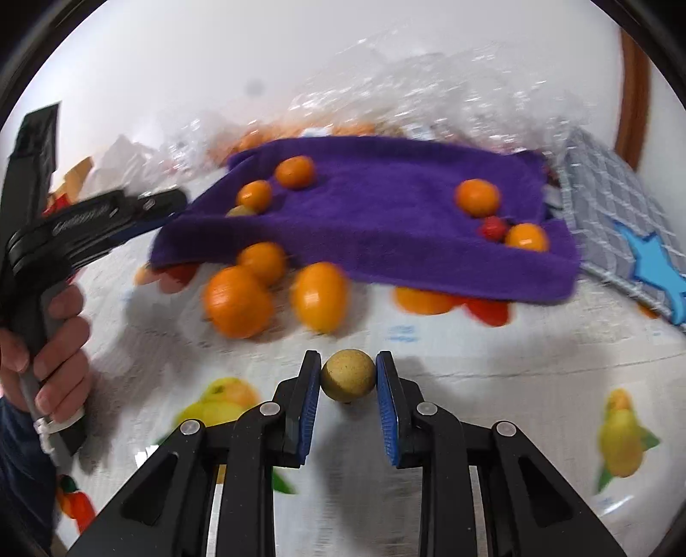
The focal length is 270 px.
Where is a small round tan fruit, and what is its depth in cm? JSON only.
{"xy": [348, 376], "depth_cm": 10.8}
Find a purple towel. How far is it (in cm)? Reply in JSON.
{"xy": [386, 205], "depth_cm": 23.0}
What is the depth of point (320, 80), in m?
0.340
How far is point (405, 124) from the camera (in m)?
0.313
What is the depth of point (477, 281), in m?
0.151
